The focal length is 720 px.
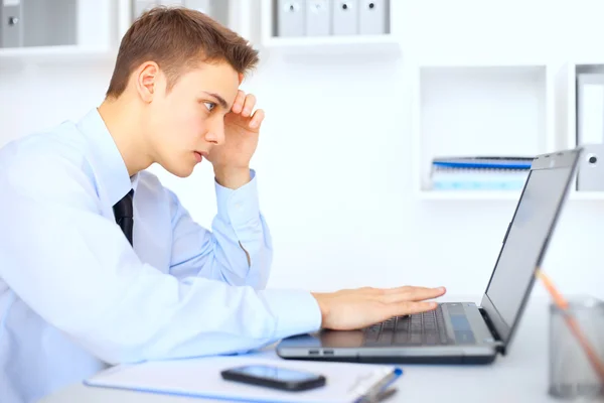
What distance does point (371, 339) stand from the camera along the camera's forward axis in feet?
3.57

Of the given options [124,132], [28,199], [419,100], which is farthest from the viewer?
[419,100]

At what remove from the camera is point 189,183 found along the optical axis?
2477 mm

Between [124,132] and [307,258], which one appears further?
[307,258]

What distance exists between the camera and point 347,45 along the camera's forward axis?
2189 mm

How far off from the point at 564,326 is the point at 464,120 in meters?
1.65

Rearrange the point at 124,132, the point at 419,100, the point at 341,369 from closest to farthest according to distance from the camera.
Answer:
1. the point at 341,369
2. the point at 124,132
3. the point at 419,100

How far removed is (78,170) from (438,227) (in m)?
1.43

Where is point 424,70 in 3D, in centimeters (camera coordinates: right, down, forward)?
(38, -41, 222)

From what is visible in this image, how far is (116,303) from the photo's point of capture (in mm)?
1014

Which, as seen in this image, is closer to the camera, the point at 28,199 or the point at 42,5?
the point at 28,199

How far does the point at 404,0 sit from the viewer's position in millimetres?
2355

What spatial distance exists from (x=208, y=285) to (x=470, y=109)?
4.91 feet

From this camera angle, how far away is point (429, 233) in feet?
7.81

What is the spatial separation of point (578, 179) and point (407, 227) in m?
0.57

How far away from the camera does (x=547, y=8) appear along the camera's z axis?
2301 mm

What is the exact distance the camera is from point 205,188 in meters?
2.47

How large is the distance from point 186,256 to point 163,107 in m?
0.42

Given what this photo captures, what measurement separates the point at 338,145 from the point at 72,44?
926 millimetres

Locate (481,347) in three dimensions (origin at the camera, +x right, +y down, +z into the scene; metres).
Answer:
(0.25, 0.20, 0.98)

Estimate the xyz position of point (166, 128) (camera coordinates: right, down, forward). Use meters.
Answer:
(-0.29, -0.16, 1.52)

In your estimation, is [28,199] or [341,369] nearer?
[341,369]

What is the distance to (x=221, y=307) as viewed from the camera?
3.47 ft
